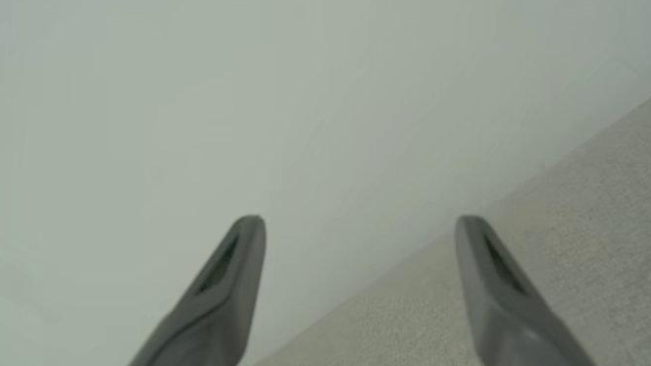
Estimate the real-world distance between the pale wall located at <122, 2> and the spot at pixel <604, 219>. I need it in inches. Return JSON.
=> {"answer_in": 23.2}
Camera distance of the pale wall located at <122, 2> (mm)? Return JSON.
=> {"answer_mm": 612}
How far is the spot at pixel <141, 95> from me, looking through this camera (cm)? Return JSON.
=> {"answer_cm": 65.8}
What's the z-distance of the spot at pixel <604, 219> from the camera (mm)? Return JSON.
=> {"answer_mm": 310}
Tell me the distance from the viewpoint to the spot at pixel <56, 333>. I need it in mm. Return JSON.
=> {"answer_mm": 876}
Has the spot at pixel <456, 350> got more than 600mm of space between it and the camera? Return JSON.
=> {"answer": false}
